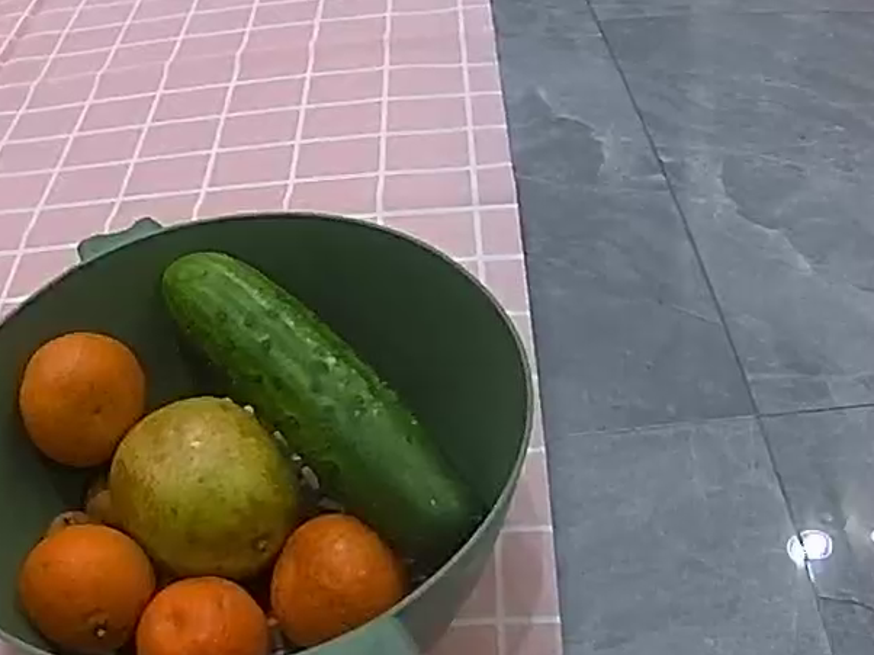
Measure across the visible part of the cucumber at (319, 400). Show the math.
Physical size ~ 3.7 cm
Opposite edges: (282, 438), (362, 358)
Size in the image = sqrt((362 - 282)**2 + (438 - 358)**2) = 113 px
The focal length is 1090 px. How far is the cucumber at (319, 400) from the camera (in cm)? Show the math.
Depth = focal length * physical size / size in the image = 1090 * 3.7 / 113 = 35.7 cm
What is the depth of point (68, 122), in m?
0.641
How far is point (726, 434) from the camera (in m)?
0.938
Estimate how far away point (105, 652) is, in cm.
34.7
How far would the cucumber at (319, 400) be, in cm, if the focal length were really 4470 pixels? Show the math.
Depth = focal length * physical size / size in the image = 4470 * 3.7 / 113 = 146.4 cm
